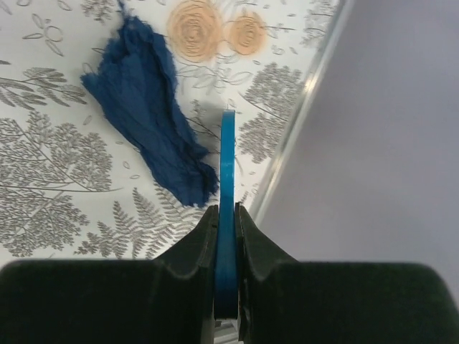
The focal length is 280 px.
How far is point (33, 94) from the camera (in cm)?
16.3
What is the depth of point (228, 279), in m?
0.098
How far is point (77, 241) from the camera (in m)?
0.219
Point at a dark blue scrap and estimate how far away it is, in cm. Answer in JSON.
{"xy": [133, 85], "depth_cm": 17.4}
